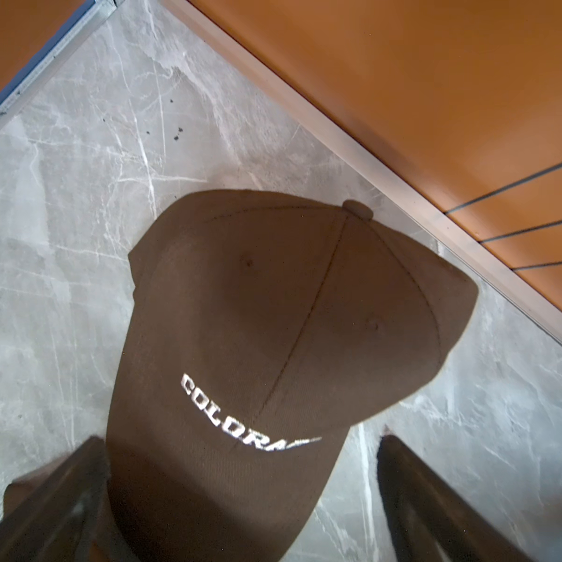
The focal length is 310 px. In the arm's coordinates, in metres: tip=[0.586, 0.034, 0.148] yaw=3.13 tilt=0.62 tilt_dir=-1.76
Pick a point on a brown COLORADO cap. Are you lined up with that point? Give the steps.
Brown COLORADO cap: at (299, 314)
Spot straight below the gripper: (232, 410)
Error right in the image ≈ 0.026 m
Error up in the image ≈ 0.039 m
Image right, in the arm's axes = (cos(yaw), sin(yaw)) = (cos(3.13), sin(3.13)) = (-1.000, 0.012)
Image up, in the arm's axes = (-sin(yaw), cos(yaw)) = (-0.012, -1.000)
Move = error right * image right + error up * image up = 0.026 * (-1.000, 0.012) + 0.039 * (-0.012, -1.000) = (-0.026, -0.039) m
Goal = tip + move = (0.586, 0.034) + (-0.026, -0.039) = (0.560, -0.005) m
Distance to move = sqrt((-0.026)^2 + (-0.039)^2) = 0.047 m
Lined up (within 0.02 m)? 0.047 >= 0.02, so no
